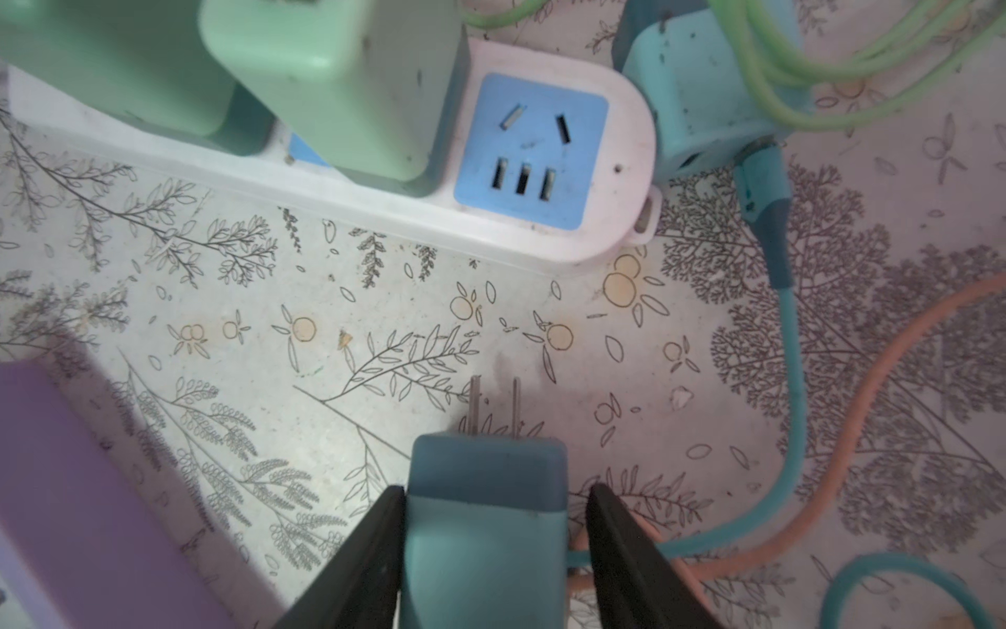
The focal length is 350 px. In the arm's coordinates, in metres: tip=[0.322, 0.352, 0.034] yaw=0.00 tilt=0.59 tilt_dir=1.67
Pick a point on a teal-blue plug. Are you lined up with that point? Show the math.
Teal-blue plug: pixel (483, 533)
Going straight down, the gripper lands at: (499, 509)
Error right in the image ~ -0.003 m
Error up in the image ~ 0.000 m
Image right, in the arm's axes = (cos(yaw), sin(yaw)) = (cos(0.00), sin(0.00)) = (1.000, 0.000)
Image up, in the arm's axes = (-sin(yaw), cos(yaw)) = (0.000, 1.000)
Move = error right * image right + error up * image up = -0.003 * (1.000, 0.000) + 0.000 * (0.000, 1.000) = (-0.003, 0.000) m
Target = tip + move = (0.322, 0.352) + (-0.003, 0.000) = (0.319, 0.352) m
Length of the move = sqrt((-0.003)**2 + 0.000**2) = 0.003 m
Lined up (within 0.02 m)? 0.003 < 0.02, so yes
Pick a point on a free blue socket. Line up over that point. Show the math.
Free blue socket: pixel (531, 149)
Going straight down, the gripper lands at: (499, 509)
Error right in the image ~ 0.008 m
Error up in the image ~ 0.089 m
Image right, in the arm's axes = (cos(yaw), sin(yaw)) = (cos(0.00), sin(0.00)) = (1.000, 0.000)
Image up, in the arm's axes = (-sin(yaw), cos(yaw)) = (0.000, 1.000)
Move = error right * image right + error up * image up = 0.008 * (1.000, 0.000) + 0.089 * (0.000, 1.000) = (0.008, 0.089) m
Target = tip + move = (0.322, 0.352) + (0.008, 0.089) = (0.330, 0.441) m
Length of the move = sqrt(0.008**2 + 0.089**2) = 0.089 m
Lined up before moving (within 0.02 m)? 0.089 >= 0.02, so no
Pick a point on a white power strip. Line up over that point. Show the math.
White power strip: pixel (380, 201)
Going straight down, the gripper lands at: (499, 509)
Error right in the image ~ -0.032 m
Error up in the image ~ 0.077 m
Image right, in the arm's axes = (cos(yaw), sin(yaw)) = (cos(0.00), sin(0.00)) = (1.000, 0.000)
Image up, in the arm's axes = (-sin(yaw), cos(yaw)) = (0.000, 1.000)
Move = error right * image right + error up * image up = -0.032 * (1.000, 0.000) + 0.077 * (0.000, 1.000) = (-0.032, 0.077) m
Target = tip + move = (0.322, 0.352) + (-0.032, 0.077) = (0.290, 0.429) m
Length of the move = sqrt((-0.032)**2 + 0.077**2) = 0.083 m
Lined up before moving (within 0.02 m)? 0.083 >= 0.02, so no
